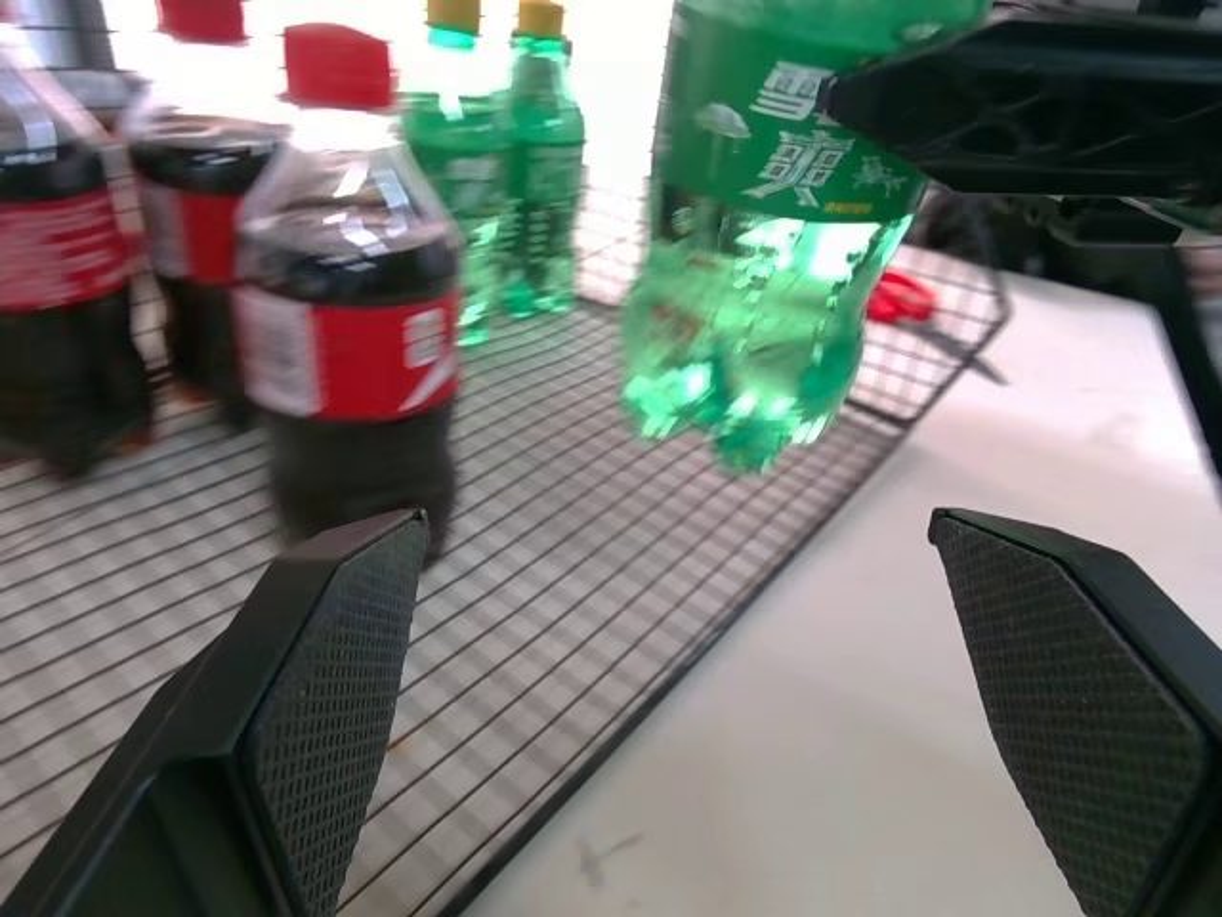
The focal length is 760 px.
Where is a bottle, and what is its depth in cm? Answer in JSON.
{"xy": [350, 247], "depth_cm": 19.0}
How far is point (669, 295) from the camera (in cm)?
18.0
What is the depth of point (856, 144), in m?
0.14
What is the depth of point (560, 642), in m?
0.24
